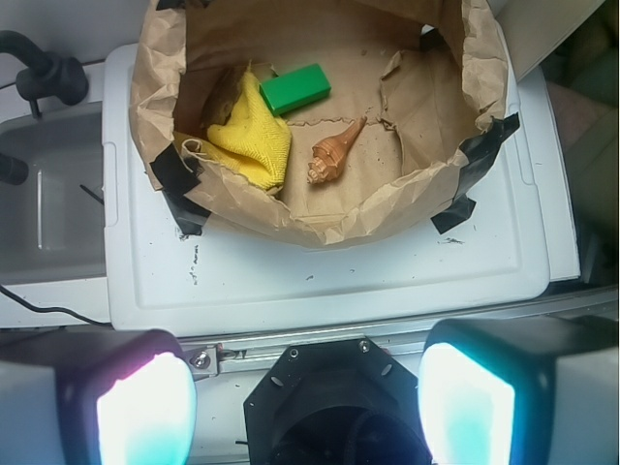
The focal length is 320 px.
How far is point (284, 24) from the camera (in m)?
0.29
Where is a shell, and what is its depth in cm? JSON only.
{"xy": [330, 152], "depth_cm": 27.3}
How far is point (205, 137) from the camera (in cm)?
28.5
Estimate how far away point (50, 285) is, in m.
0.30
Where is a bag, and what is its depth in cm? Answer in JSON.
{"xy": [429, 91], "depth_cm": 29.8}
